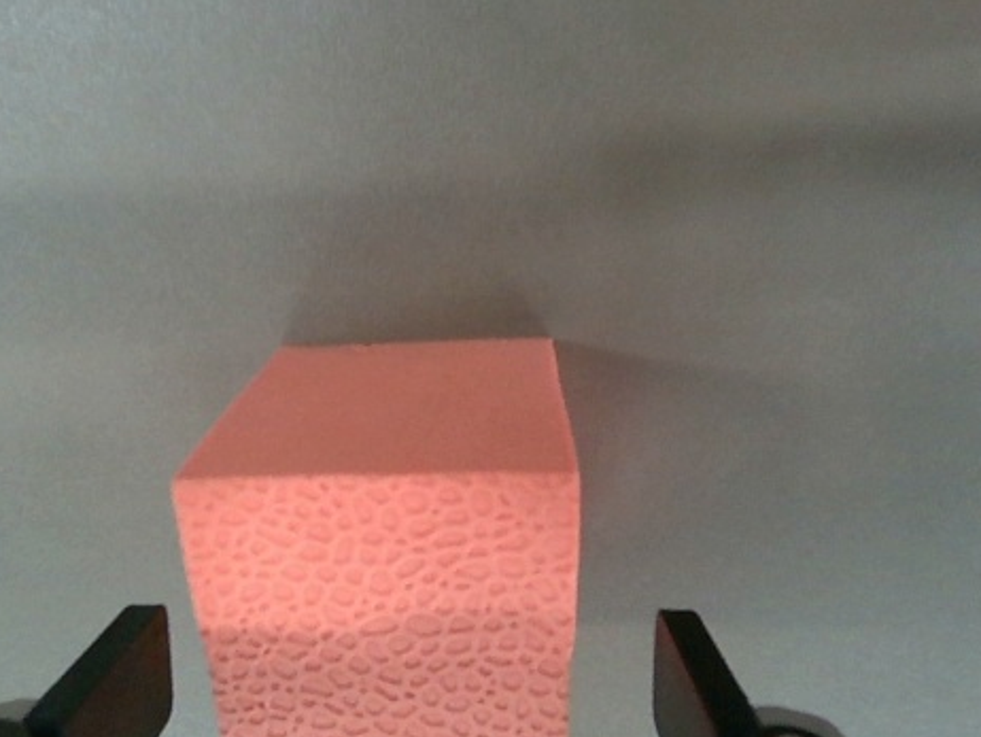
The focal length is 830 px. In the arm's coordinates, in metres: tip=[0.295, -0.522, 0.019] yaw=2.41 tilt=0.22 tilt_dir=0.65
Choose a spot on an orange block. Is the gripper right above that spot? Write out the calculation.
Orange block: at (381, 572)
Going straight down, the gripper lands at: (411, 655)
Gap right in the image ≈ 0.000 m
Gap up in the image ≈ 0.042 m
Image right, in the arm's axes = (cos(yaw), sin(yaw)) = (cos(2.41), sin(2.41)) = (-0.744, 0.668)
Image up, in the arm's axes = (-sin(yaw), cos(yaw)) = (-0.668, -0.744)
Move = gap right * image right + gap up * image up = 0.000 * (-0.744, 0.668) + 0.042 * (-0.668, -0.744) = (-0.028, -0.031) m
New position = tip + move = (0.295, -0.522) + (-0.028, -0.031) = (0.267, -0.553) m
Length of the move = sqrt((-0.028)^2 + (-0.031)^2) = 0.042 m
Lined up (within 0.02 m)? 0.042 >= 0.02, so no
